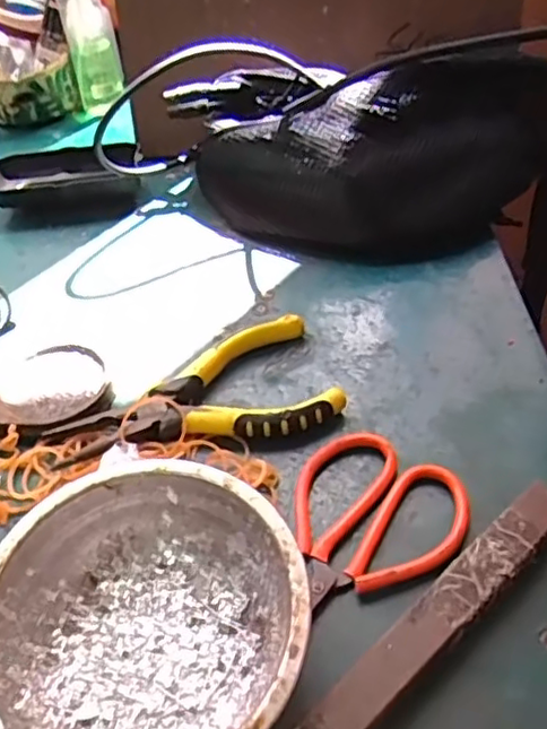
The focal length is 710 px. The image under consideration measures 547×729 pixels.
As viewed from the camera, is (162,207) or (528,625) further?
(162,207)

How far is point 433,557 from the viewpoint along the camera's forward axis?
0.314m

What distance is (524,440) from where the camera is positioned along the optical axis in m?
0.365

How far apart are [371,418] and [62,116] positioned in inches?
16.25

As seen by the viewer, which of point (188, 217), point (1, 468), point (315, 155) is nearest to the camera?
point (1, 468)

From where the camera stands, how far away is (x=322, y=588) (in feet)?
1.023

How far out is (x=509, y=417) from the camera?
37.4 centimetres

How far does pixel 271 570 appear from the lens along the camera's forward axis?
29.6 centimetres

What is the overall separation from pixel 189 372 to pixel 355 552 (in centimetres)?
13.7

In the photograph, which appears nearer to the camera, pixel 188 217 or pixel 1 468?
pixel 1 468

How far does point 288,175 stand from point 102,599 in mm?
288

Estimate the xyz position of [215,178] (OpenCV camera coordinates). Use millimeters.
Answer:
(-41, -131, 503)

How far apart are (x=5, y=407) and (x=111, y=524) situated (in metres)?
0.112

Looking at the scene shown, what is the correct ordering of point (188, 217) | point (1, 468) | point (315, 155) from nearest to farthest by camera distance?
point (1, 468)
point (315, 155)
point (188, 217)

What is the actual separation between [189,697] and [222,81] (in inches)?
15.16

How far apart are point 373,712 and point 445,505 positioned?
10.5 cm

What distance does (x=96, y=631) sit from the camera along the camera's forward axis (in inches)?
12.06

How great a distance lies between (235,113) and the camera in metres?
0.497

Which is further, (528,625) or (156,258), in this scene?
(156,258)

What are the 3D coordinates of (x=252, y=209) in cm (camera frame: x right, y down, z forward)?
(-1.4, -10.6, 49.0)

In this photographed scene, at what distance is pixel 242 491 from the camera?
304 millimetres

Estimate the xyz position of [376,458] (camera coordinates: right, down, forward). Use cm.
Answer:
(5.3, 4.8, 36.1)

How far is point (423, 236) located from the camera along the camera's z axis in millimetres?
476
